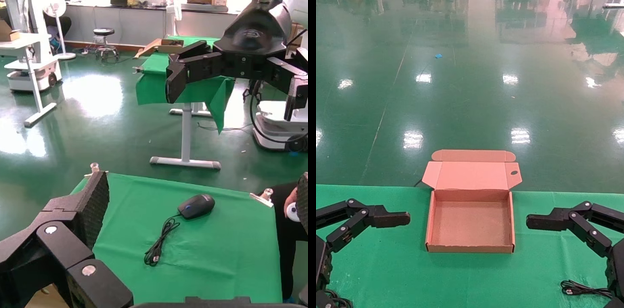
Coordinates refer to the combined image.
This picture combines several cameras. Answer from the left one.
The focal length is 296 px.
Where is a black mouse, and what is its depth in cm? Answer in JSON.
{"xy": [196, 205], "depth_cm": 80.1}
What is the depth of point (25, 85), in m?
3.907
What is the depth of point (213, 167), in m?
2.556
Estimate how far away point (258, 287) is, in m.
0.637
